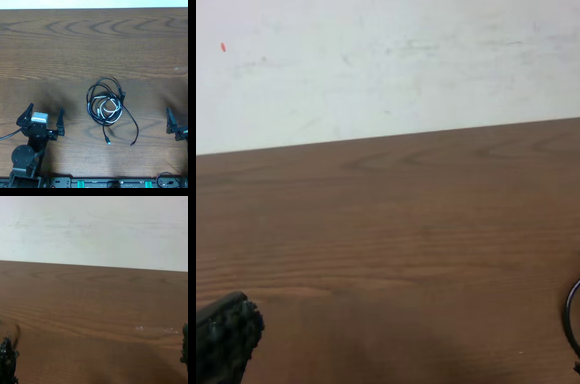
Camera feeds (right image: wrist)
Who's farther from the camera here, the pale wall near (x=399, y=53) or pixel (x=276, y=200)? pale wall near (x=399, y=53)
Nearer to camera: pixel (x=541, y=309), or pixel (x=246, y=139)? pixel (x=541, y=309)
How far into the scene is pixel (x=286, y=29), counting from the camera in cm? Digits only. 52.3
